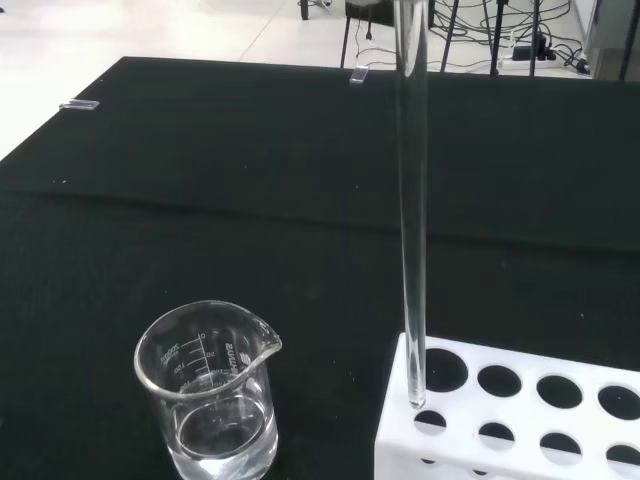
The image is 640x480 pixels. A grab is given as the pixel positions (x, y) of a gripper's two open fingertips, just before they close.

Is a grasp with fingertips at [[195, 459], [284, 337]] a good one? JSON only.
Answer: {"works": true}

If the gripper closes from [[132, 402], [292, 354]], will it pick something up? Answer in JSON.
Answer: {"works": true}

